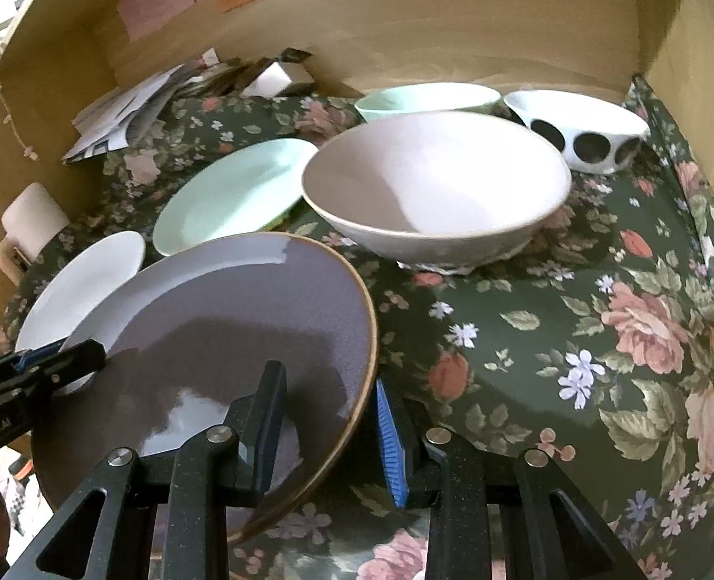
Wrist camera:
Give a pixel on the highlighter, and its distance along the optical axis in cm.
I can't see the highlighter here.
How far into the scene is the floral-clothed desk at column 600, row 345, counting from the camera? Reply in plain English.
The distance between the lens and the floral-clothed desk at column 600, row 345 is 12.5 centimetres.
